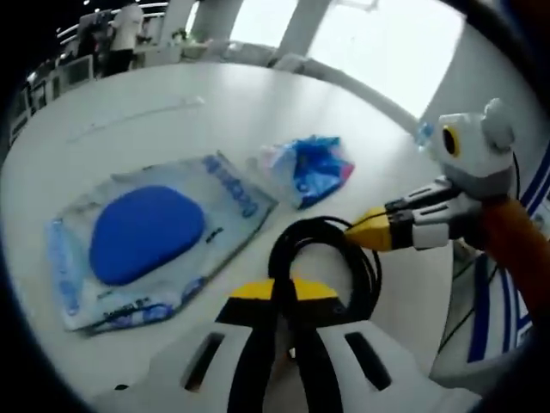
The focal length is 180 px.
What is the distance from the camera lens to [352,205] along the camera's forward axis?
0.229 metres

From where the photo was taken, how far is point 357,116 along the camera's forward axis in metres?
0.657

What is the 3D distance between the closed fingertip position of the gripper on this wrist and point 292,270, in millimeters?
23

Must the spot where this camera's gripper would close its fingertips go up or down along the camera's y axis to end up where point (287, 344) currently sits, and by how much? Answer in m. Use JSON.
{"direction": "down", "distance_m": 0.051}

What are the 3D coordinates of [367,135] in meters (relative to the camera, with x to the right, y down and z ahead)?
(0.267, -0.206, 0.500)

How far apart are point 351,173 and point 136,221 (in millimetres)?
272

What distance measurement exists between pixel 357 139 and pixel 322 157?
0.253m

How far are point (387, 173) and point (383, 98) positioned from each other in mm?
1950

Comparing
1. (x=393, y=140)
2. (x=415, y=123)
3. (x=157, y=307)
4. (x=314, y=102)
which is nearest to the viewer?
(x=157, y=307)

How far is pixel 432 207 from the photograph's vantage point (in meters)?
0.112

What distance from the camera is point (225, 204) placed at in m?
0.156

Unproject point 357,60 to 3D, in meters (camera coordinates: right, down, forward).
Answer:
(0.931, -1.746, 1.619)

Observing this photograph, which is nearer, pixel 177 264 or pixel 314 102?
pixel 177 264

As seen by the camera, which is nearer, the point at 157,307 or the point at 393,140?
the point at 157,307

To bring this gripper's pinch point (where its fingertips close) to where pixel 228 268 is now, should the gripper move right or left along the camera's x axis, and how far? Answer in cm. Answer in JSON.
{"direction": "left", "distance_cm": 3.8}

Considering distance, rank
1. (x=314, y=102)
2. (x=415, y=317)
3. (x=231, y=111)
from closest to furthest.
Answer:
1. (x=415, y=317)
2. (x=231, y=111)
3. (x=314, y=102)

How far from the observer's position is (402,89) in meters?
1.427

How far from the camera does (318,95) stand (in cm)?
69.4

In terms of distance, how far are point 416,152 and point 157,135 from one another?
1.032 metres

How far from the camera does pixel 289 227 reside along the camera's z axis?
0.516 ft

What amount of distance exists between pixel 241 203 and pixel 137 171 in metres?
0.112

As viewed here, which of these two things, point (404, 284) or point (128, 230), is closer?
point (128, 230)

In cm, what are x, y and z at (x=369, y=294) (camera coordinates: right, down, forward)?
(7.3, 7.7, 12.4)

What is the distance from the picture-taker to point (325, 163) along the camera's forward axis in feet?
0.800

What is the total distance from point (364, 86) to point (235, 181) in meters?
2.323

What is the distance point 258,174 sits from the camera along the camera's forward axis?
8.22 inches

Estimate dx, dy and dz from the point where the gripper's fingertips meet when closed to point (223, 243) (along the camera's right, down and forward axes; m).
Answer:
(-0.043, -0.018, 0.009)
